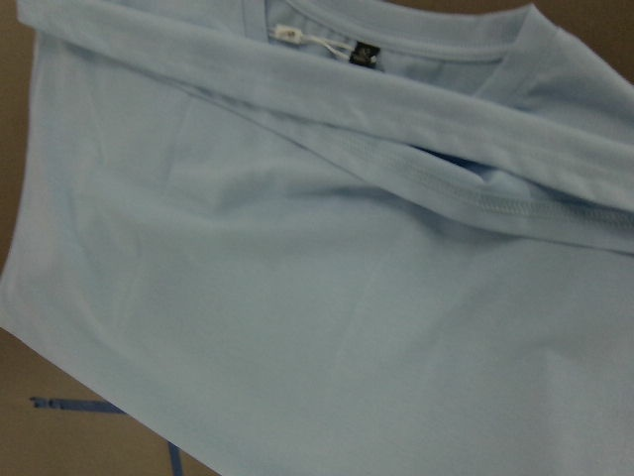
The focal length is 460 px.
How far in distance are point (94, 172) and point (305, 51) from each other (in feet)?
0.639

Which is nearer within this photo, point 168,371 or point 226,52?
point 226,52

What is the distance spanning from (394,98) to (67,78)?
0.861 feet

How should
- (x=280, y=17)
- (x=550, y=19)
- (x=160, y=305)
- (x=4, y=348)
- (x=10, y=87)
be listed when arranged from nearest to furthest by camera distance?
(x=550, y=19)
(x=280, y=17)
(x=160, y=305)
(x=10, y=87)
(x=4, y=348)

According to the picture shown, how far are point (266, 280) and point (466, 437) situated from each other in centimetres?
16.1

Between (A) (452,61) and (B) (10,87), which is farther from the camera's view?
(B) (10,87)

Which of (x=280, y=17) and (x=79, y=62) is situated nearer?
(x=280, y=17)

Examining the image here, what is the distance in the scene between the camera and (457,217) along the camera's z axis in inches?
10.59

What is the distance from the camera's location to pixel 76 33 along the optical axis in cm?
34.7

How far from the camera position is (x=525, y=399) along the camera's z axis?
0.267 meters

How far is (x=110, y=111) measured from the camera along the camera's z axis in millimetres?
350

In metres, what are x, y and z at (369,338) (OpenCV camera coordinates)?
(0.033, 0.066, 0.296)

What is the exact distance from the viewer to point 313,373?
1.027 ft

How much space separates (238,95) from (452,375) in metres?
0.224

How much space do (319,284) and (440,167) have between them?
0.108 m

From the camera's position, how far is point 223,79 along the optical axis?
11.90 inches

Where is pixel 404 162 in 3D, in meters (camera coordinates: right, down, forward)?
(0.052, -0.045, 0.275)

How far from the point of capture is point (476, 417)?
278mm

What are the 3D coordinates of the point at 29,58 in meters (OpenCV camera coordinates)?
(-0.238, -0.147, 0.375)

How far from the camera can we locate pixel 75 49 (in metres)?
0.356

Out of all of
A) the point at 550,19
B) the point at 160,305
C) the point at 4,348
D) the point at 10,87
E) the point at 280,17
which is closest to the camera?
the point at 550,19

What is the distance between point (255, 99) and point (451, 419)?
0.782ft

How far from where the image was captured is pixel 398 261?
11.22 inches
